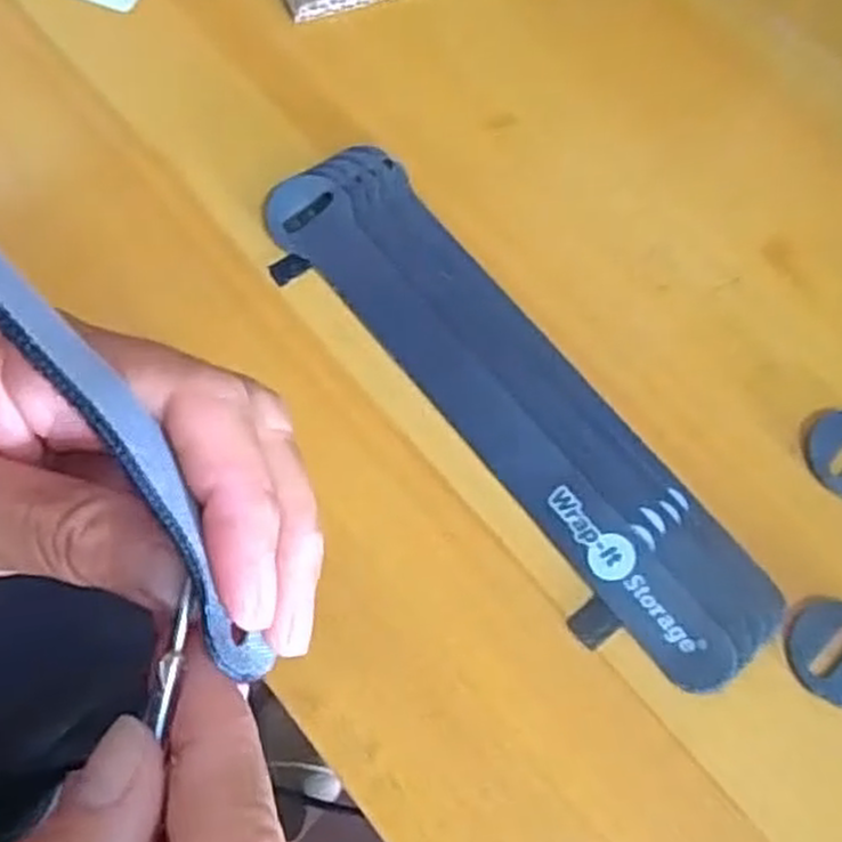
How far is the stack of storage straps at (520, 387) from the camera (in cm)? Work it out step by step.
Endpoints: (290, 176), (758, 648)
Actual size: about 20.2 cm
Size in pixels = sqrt((758 - 290)^2 + (648 - 176)^2) = 665 px
Focal length: about 890 px
Distance = focal length * actual size / size in pixels = 890 * 20.2 / 665 = 27.0 cm
